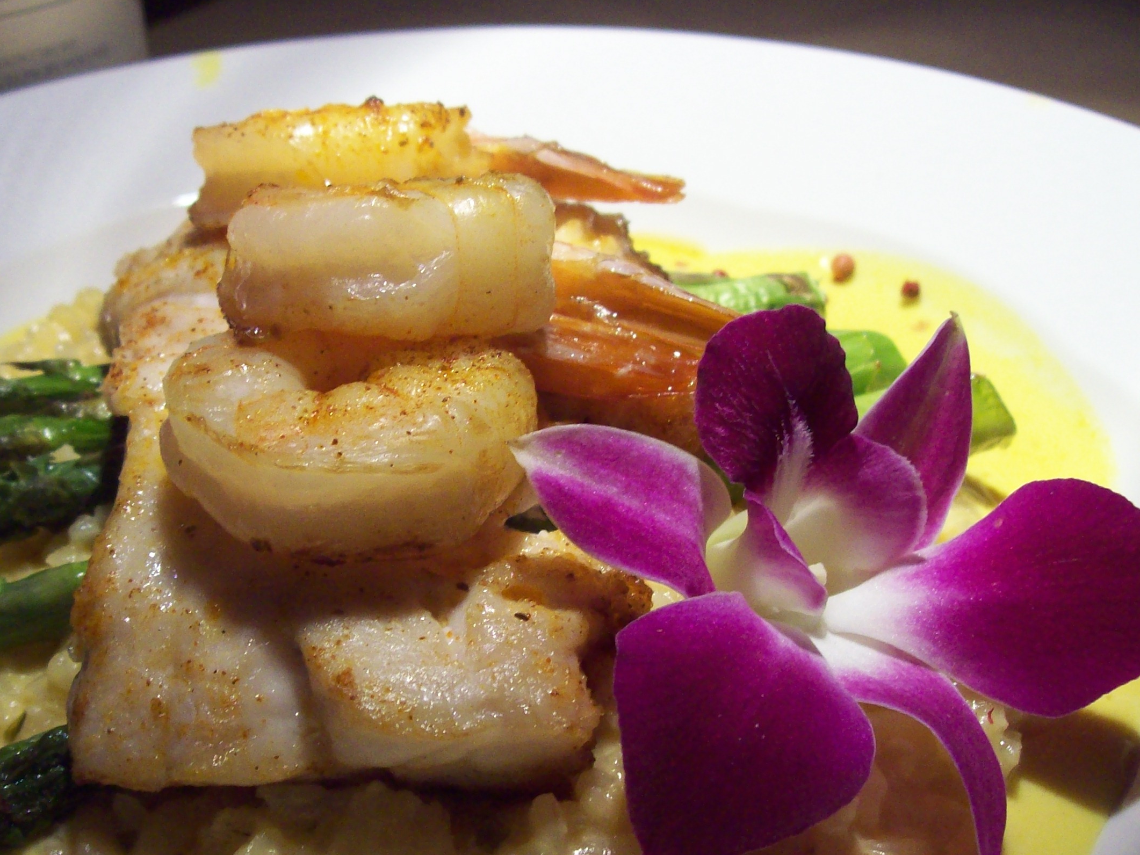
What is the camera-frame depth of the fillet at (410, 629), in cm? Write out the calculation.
Opposite edges: (77, 593), (651, 593)
True size across the line of sight ≈ 7.4 cm
Size in pixels = 651 - 77 = 574 px
Focal length ≈ 1590 px
Distance from the camera = focal length · true size / size in pixels = 1590 · 7.4 / 574 = 20.5 cm
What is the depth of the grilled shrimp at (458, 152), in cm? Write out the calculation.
Opposite edges: (195, 204), (681, 179)
True size across the line of sight ≈ 7.2 cm
Size in pixels = √((681 - 195)² + (204 - 179)²) = 487 px
Distance from the camera = focal length · true size / size in pixels = 1590 · 7.2 / 487 = 23.5 cm
